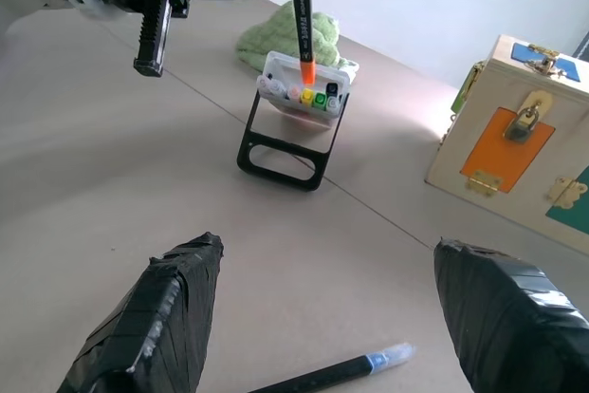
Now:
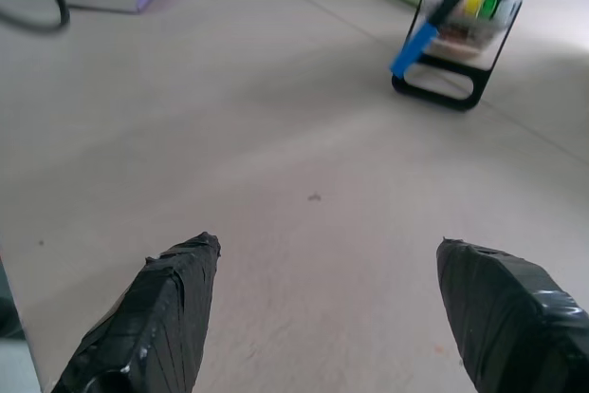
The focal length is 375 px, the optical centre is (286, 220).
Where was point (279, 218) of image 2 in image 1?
hidden
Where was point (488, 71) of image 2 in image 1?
[327, 153]
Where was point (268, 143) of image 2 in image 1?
[93, 242]
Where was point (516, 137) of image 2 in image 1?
[356, 216]
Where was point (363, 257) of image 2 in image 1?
hidden
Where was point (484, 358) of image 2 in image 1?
on the gripper
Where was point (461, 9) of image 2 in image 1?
[296, 98]
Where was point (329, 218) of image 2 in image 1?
hidden
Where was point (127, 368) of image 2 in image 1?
on the gripper
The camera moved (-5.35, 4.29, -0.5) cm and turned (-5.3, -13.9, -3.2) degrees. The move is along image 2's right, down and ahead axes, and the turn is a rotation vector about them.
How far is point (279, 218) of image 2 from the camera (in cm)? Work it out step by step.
Match in image 1: hidden, so can't triangulate
Estimated depth ≈ 23.8 cm
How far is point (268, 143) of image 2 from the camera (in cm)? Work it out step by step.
Match in image 1: (93, 242)
Lens distortion: small
With the camera's turn undone = (93, 242) rotated by (5.3, 13.9, 3.2) degrees = (197, 199)
Parallax in x = 197 - 268 = -71 px
Pixels from centre = 197 - 286 = -89 px
Depth = (focal length × move right - pixels from centre × move ahead) / parallax = (375 × (-5.35) - (-89) × (-0.5)) / (-71) = (-2006.25 - 44.5) / (-71) = -2050.75 / (-71) = 28.9 cm
